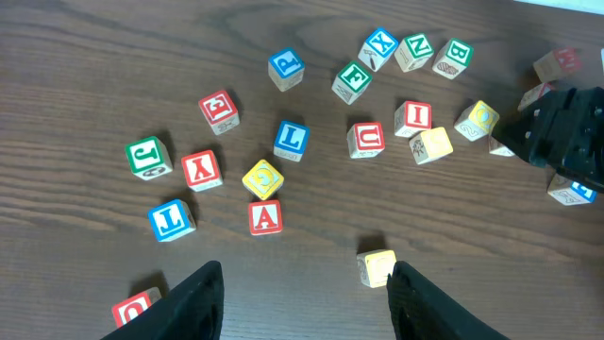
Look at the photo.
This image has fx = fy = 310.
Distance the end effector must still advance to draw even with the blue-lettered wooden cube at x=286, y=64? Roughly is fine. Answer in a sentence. Looking down the gripper's axis, the fingertips are behind the blue-lettered wooden cube at x=286, y=64 by 27 cm.
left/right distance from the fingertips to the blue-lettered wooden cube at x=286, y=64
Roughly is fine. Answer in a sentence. Laterally, the blue-lettered wooden cube at x=286, y=64 lies away from the gripper tips by 2 cm to the left.
